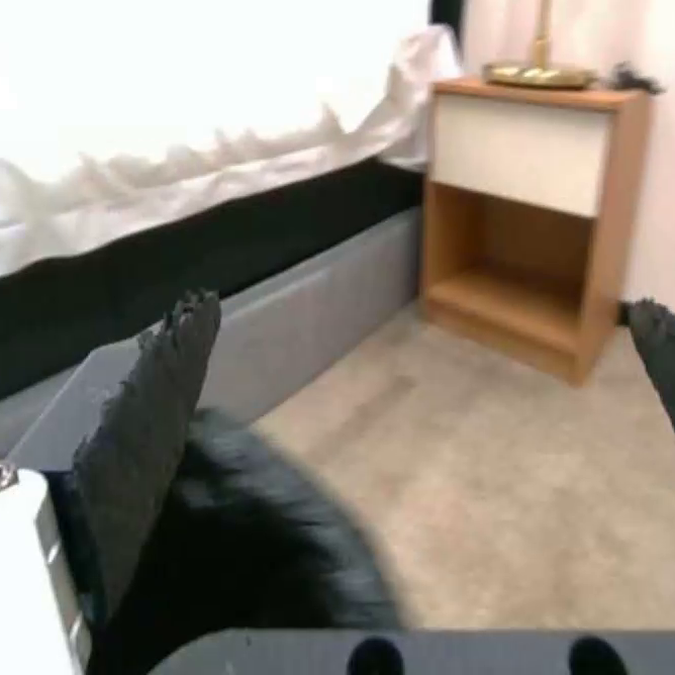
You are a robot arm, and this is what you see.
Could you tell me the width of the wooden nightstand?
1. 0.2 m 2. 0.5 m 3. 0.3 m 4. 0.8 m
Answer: 2
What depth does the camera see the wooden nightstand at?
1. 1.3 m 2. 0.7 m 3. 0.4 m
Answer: 1
